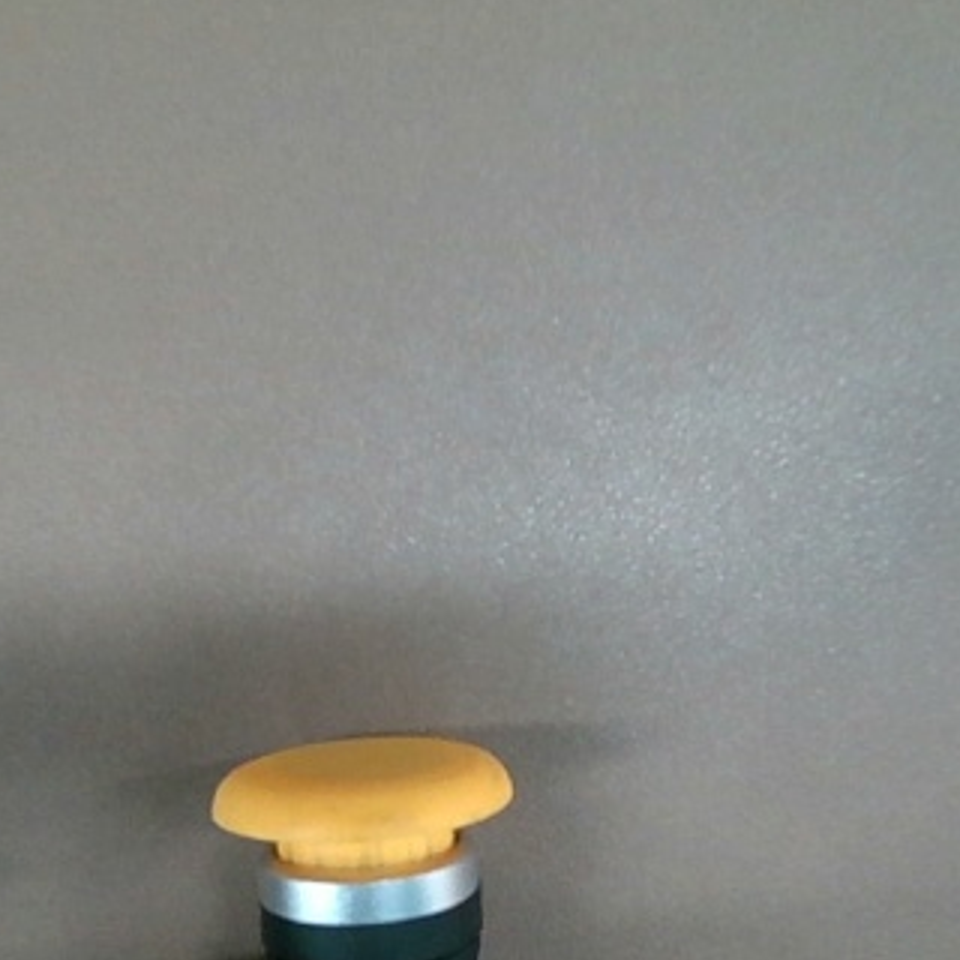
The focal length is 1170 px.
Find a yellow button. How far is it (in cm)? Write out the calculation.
Pixel: (349, 805)
Endpoints: (214, 807), (505, 807)
Span in pixels = 505 - 214 = 291 px
True span ≈ 3.8 cm
Distance = focal length × true span / span in pixels = 1170 × 3.8 / 291 = 15.3 cm
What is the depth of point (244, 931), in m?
0.172
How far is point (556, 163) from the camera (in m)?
0.167
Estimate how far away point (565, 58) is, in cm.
16.7
